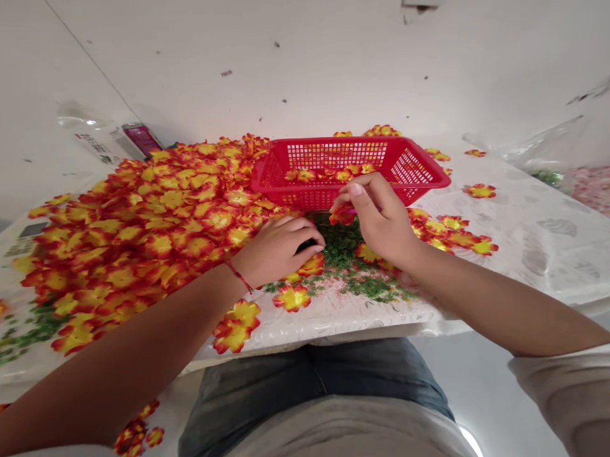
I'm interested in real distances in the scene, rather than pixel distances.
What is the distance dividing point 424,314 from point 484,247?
0.640ft

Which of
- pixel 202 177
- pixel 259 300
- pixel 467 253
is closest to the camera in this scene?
pixel 259 300

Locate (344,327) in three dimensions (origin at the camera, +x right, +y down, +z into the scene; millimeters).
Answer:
(53, 177, 266)

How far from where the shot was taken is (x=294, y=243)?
28.4cm

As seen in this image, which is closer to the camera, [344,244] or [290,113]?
[344,244]

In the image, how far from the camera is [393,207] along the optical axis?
0.222 m

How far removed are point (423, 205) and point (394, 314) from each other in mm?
305

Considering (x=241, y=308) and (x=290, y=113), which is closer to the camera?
(x=241, y=308)

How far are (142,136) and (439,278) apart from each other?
2.607 ft

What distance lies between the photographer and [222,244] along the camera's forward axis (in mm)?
326

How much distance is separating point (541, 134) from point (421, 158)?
832 millimetres

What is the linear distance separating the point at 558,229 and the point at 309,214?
485 mm

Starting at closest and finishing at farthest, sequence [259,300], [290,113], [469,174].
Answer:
1. [259,300]
2. [469,174]
3. [290,113]

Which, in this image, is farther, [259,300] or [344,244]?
[344,244]

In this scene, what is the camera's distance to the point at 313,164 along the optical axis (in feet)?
1.884

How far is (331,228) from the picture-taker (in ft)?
1.206

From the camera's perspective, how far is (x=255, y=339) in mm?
259

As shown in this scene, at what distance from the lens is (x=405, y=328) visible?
1.378ft

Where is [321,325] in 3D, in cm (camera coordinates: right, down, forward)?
(2.2, 17.1, 26.6)

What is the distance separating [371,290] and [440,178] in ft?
0.897

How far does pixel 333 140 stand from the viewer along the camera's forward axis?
48.3 cm

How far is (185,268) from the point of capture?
293mm

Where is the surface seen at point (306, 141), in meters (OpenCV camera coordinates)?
(0.005, -0.280, 0.479)
